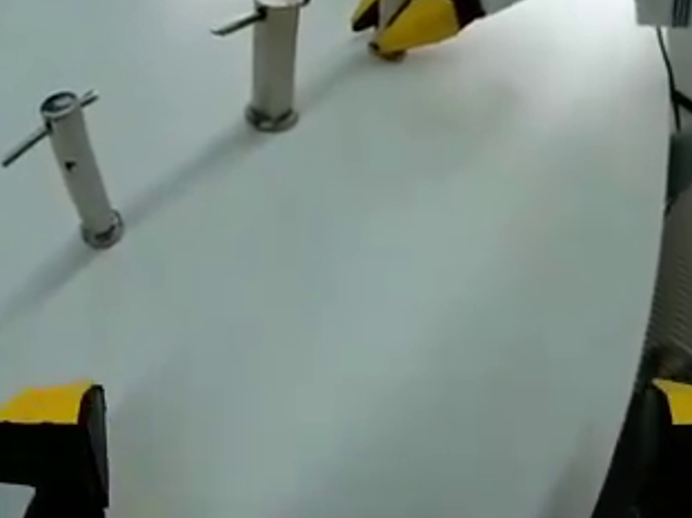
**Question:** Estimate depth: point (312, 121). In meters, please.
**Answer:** 0.224 metres

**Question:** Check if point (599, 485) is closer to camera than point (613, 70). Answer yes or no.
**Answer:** yes

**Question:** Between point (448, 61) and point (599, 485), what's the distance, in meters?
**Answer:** 0.252 metres

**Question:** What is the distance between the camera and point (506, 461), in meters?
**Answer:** 0.142 metres

